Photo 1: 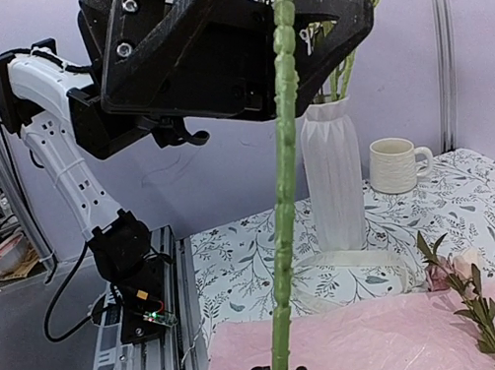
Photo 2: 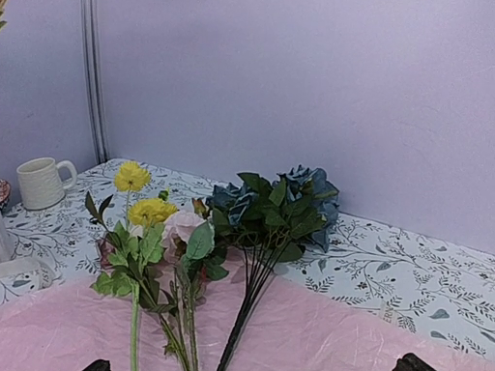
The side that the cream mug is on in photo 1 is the right.
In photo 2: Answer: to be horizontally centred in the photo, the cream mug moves right.
